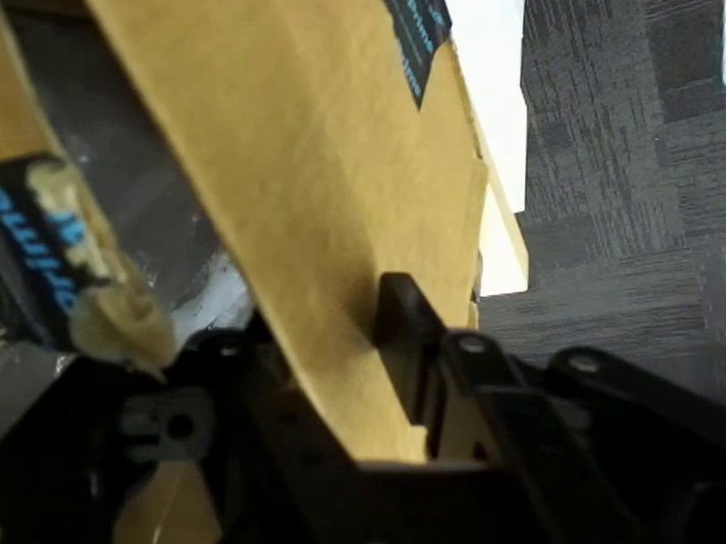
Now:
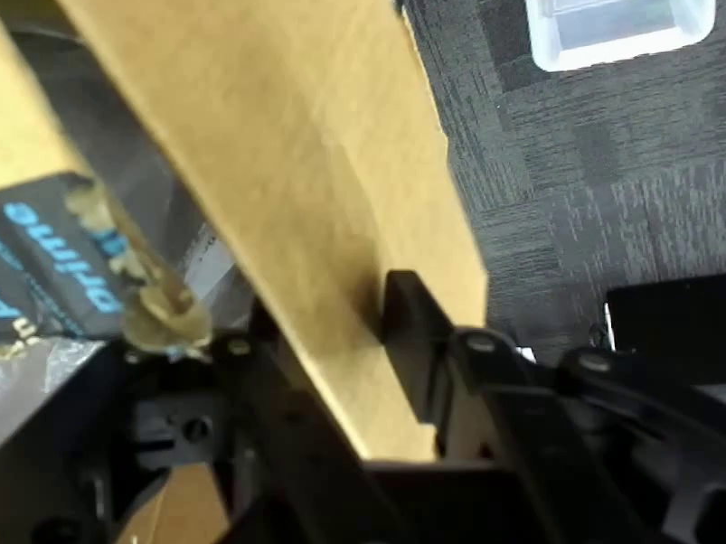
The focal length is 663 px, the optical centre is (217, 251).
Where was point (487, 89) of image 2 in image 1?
[646, 119]
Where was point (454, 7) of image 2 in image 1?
[619, 25]
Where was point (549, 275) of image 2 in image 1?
[690, 335]
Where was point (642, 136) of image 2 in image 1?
out of view
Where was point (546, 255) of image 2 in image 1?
[690, 312]
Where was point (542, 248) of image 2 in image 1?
[686, 303]
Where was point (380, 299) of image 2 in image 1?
moved
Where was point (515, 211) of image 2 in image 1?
[660, 259]
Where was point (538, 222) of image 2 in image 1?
[686, 274]
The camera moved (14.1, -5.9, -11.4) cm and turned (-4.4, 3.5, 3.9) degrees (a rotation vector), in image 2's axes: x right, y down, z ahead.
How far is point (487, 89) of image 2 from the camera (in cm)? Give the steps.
Match in image 1: (646, 119)
Lens distortion: small
Without the rotation = (646, 119) rotated by (4.4, -3.5, -3.9) degrees = (587, 44)
Disparity in x = 587 - 487 = 100 px
Pixels from centre = 587 - 217 = 370 px
Depth = (focal length * move right - pixels from centre * move ahead) / disparity = (663 * 14.1 - 370 * (-11.4)) / 100 = (9348.3 - (-4218)) / 100 = 13566.3 / 100 = 135.7 cm
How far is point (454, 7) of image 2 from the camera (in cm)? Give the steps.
Match in image 1: (619, 25)
Lens distortion: small
Without the rotation = (619, 25) rotated by (4.4, -3.5, -3.9) degrees = (559, -50)
Disparity in x = 559 - 454 = 105 px
Pixels from centre = 559 - 217 = 342 px
Depth = (focal length * move right - pixels from centre * move ahead) / disparity = (663 * 14.1 - 342 * (-11.4)) / 105 = (9348.3 - (-3898.8)) / 105 = 13247.1 / 105 = 126.2 cm
